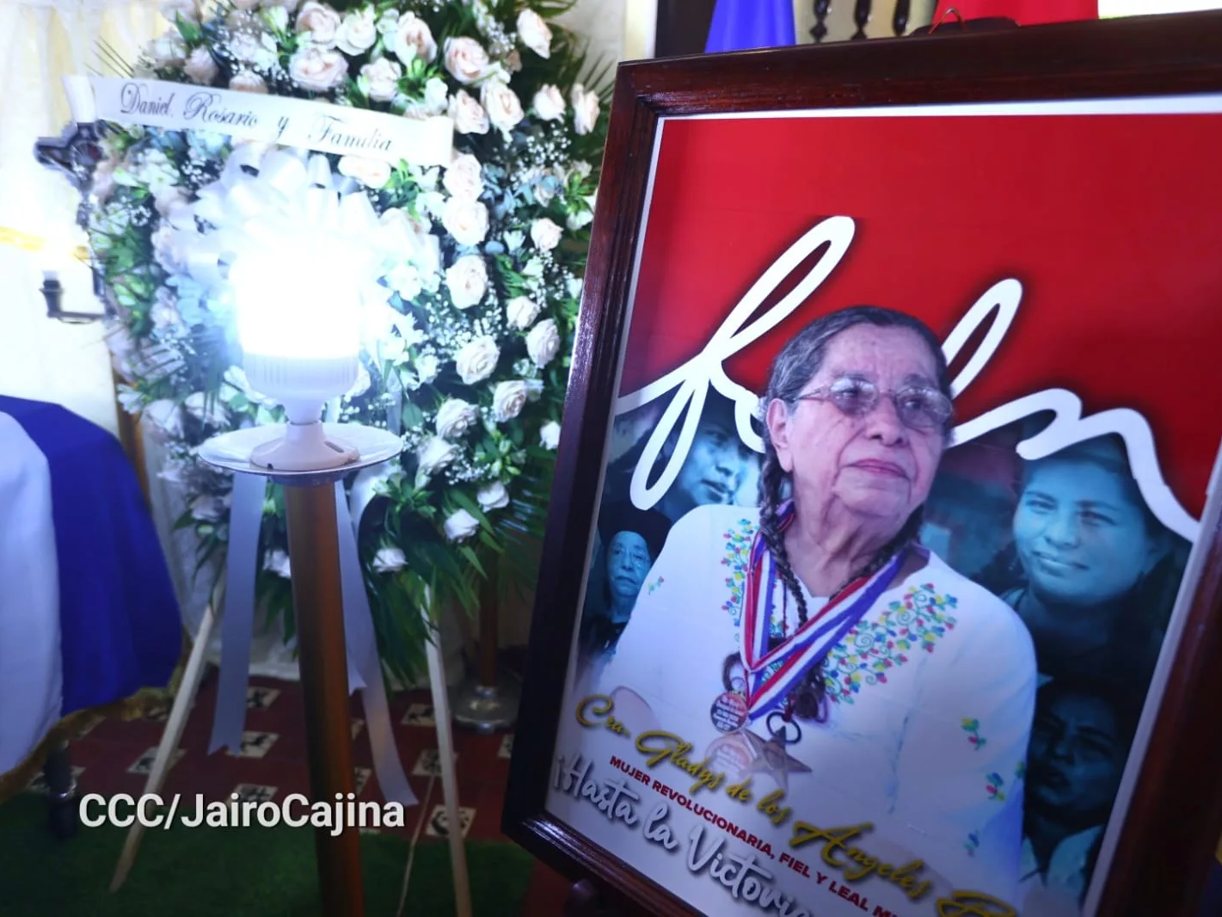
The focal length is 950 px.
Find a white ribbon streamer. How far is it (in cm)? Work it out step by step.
Location: (270, 120)
Opposite edges: (67, 89), (452, 144)
Apparent size = √((452 - 67)² + (144 - 89)²) = 389 px
Real size ≈ 58.0 cm
Depth = focal length × real size / apparent size = 950 × 58.0 / 389 = 141.6 cm
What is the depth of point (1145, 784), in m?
0.779
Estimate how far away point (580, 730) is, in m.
1.134
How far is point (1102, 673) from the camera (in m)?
0.813
